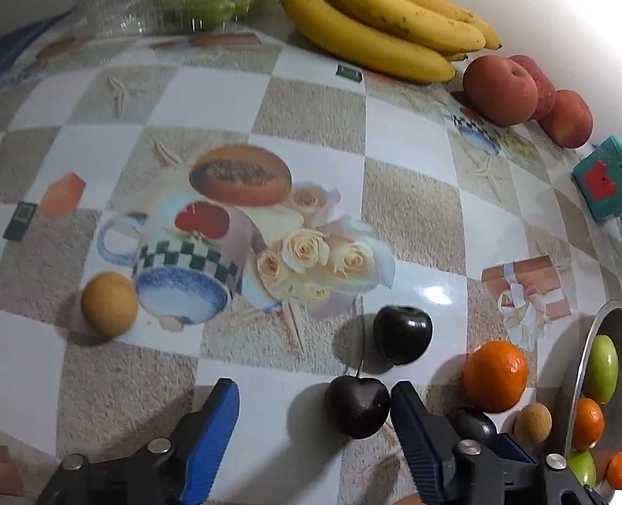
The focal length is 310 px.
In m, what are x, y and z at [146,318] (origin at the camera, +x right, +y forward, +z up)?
(-0.072, 0.121, -0.027)

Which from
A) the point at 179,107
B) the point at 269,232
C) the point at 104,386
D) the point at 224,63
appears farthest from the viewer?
the point at 224,63

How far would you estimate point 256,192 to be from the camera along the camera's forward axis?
0.157 m

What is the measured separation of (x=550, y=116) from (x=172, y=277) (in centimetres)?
42.7

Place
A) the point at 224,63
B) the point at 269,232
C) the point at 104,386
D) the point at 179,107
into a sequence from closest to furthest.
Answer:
the point at 104,386 < the point at 269,232 < the point at 179,107 < the point at 224,63

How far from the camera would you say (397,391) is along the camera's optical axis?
0.347 feet

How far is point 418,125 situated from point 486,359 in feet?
0.542

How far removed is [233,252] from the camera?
0.463ft

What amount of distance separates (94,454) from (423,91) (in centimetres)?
33.1

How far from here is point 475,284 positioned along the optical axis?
0.539 feet

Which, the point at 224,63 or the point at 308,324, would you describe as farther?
the point at 224,63

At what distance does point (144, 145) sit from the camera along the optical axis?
15.5 centimetres

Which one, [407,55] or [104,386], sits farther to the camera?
[407,55]

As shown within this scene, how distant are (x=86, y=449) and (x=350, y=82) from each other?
27.5 cm

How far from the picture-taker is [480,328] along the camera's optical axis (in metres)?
0.155

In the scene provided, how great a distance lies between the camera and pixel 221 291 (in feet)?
0.437

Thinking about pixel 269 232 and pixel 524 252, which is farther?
pixel 524 252

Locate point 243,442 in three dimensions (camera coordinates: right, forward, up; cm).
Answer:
(-2.9, 10.9, -7.7)

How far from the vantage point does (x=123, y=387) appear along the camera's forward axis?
0.107 m

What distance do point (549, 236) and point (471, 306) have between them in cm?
12.6

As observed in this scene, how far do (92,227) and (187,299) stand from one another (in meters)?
0.067

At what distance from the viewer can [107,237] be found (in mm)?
131

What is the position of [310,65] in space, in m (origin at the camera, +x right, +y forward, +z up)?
(0.000, 0.211, 0.146)
